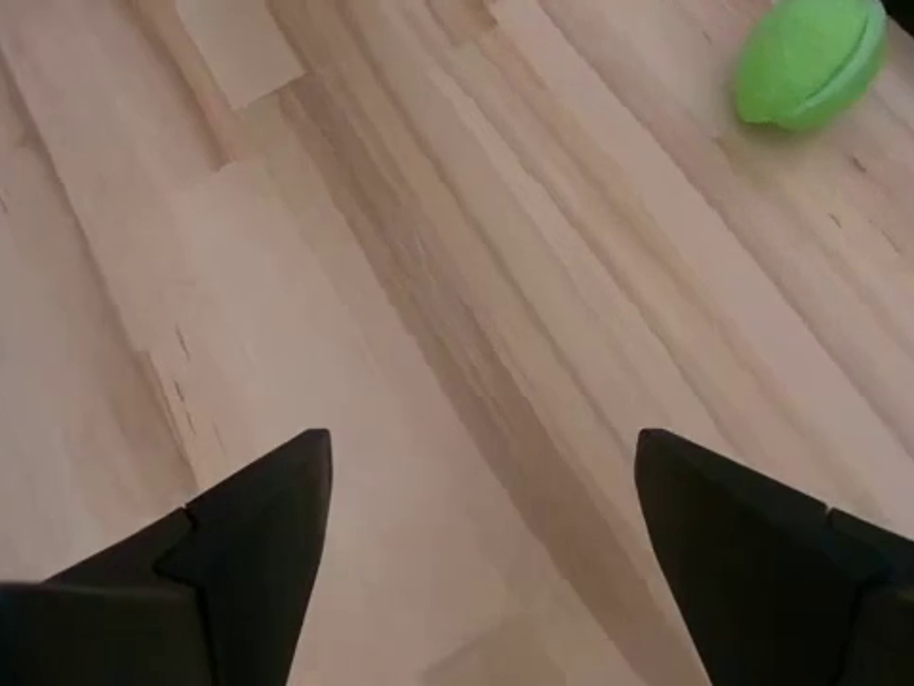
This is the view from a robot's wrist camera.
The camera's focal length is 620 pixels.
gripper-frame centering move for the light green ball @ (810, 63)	14.2 centimetres to the right; 7.7 centimetres up.
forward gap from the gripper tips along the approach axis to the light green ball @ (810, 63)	17.9 centimetres.
